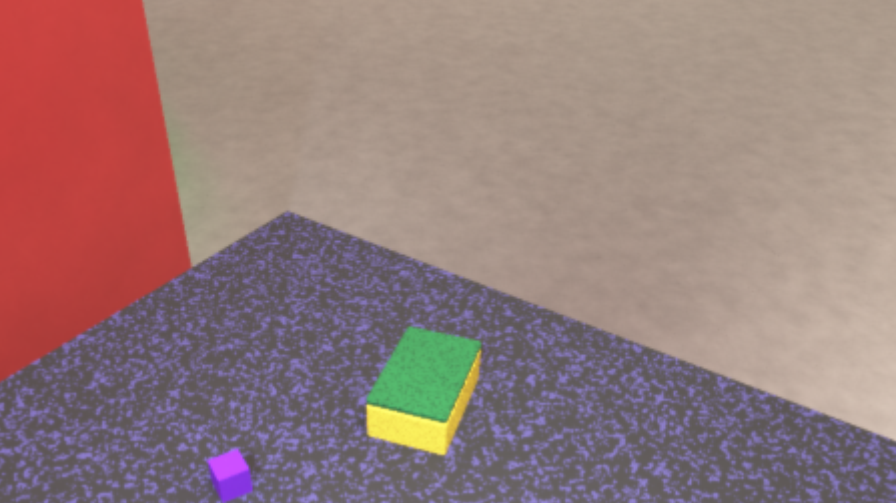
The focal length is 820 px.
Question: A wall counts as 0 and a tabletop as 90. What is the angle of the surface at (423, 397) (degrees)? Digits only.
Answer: 90

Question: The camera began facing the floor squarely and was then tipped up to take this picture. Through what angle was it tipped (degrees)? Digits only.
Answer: 58

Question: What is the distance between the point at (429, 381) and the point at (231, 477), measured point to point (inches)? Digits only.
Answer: 6

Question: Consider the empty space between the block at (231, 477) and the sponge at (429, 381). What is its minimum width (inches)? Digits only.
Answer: 4

